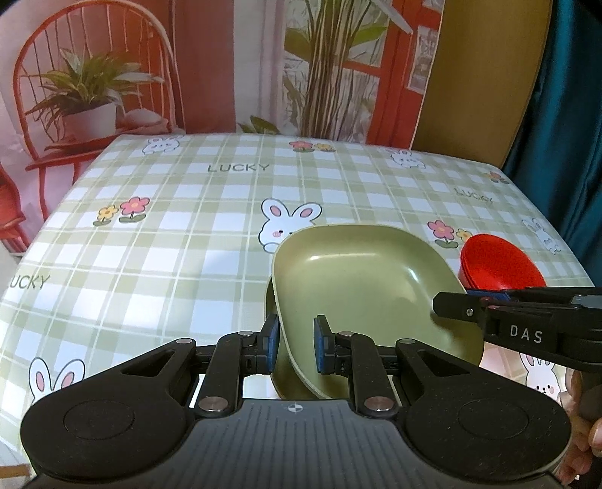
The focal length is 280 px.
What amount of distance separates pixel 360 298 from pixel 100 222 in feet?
1.06

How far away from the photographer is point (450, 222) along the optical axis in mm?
367

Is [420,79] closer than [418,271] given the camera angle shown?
No

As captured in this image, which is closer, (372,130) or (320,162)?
(320,162)

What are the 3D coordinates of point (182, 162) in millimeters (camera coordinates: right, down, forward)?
(-180, -144, 409)

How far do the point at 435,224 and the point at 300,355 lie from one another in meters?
0.30

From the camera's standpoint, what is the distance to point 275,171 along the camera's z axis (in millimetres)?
407

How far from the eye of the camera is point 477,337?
0.15 meters

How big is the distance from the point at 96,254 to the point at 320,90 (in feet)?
1.59

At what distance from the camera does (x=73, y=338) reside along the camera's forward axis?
0.19 metres

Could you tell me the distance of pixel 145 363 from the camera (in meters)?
0.07

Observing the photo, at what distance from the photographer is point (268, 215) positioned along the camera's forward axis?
0.34m

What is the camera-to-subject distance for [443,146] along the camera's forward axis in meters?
0.58

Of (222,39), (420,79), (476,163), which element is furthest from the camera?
(476,163)

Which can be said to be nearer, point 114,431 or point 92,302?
point 114,431

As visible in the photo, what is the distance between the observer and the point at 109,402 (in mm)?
50

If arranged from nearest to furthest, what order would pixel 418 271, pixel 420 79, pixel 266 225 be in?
pixel 418 271 < pixel 266 225 < pixel 420 79

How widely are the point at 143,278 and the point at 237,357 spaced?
0.21m

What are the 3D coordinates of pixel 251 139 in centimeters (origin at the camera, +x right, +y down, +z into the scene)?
(-8.1, -20.8, 48.6)

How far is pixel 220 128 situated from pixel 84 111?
0.33m

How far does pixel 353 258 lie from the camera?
0.22 m

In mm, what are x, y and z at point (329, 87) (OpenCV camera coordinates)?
(69, -329, 488)

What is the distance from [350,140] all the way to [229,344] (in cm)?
58.3
